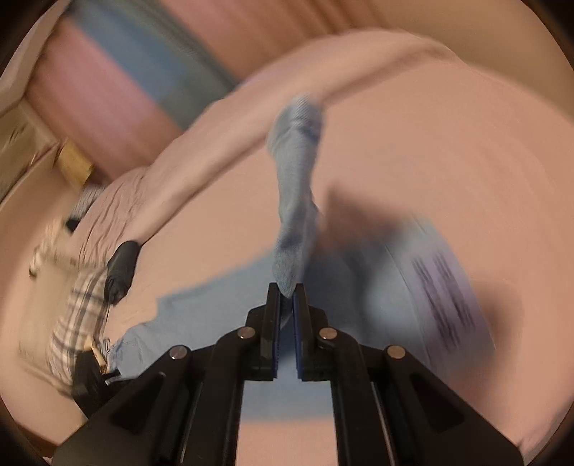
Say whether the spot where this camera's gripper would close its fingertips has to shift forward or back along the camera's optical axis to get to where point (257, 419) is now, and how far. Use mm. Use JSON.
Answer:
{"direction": "forward", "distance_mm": 28}

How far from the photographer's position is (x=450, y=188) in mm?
172

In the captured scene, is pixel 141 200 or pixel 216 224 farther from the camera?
pixel 141 200

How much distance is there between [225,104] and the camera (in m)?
0.898

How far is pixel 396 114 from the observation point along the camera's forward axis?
281 mm

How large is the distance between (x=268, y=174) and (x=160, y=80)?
1142 mm

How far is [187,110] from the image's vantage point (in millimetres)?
1067

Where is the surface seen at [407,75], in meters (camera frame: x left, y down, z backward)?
(-0.257, -0.337, -0.324)

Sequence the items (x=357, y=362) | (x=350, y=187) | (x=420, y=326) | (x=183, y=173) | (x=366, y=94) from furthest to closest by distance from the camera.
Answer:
(x=183, y=173) > (x=366, y=94) > (x=350, y=187) > (x=420, y=326) > (x=357, y=362)

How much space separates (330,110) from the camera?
0.414 meters

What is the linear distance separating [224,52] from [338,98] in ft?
2.892

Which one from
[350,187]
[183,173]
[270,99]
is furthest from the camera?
[183,173]

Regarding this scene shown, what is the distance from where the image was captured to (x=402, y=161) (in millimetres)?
230

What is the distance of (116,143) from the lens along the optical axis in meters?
1.121

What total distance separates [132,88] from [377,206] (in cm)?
152.5

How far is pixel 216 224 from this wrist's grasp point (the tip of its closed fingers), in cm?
35.7

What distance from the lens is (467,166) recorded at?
16.7 cm

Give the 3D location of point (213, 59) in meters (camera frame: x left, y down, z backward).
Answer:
(0.381, -0.923, -0.844)

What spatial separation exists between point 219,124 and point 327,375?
2.927ft

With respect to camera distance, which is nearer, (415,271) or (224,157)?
(415,271)

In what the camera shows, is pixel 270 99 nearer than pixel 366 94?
No

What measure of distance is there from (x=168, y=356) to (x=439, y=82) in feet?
1.621

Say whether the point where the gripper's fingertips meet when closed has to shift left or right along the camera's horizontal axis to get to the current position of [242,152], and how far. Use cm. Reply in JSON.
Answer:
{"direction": "left", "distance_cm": 11.1}

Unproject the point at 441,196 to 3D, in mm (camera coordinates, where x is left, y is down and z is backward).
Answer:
(-153, -37, -177)

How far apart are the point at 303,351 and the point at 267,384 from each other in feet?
0.498

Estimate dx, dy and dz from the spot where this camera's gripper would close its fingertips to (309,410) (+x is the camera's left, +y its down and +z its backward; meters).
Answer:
(-0.019, 0.113, -0.012)

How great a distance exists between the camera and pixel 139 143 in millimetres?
1172
